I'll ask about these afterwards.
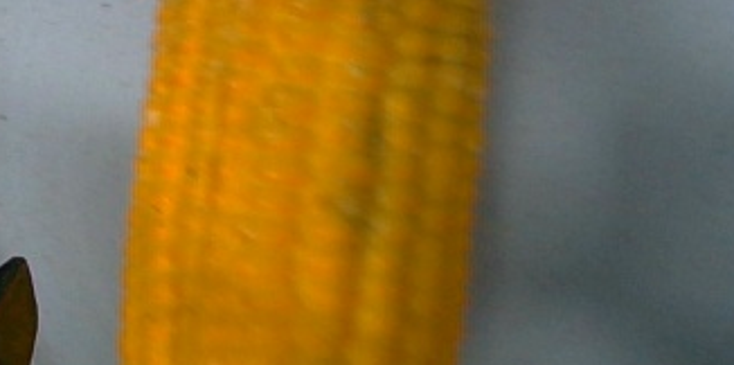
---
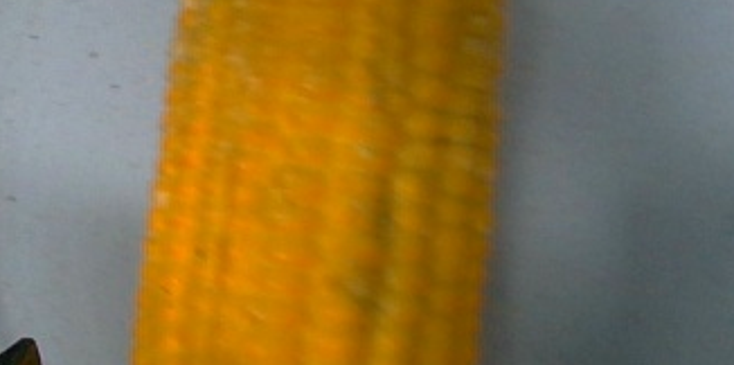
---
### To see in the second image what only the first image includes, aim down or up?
down

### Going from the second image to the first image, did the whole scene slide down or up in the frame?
up

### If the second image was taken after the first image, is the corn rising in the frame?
no

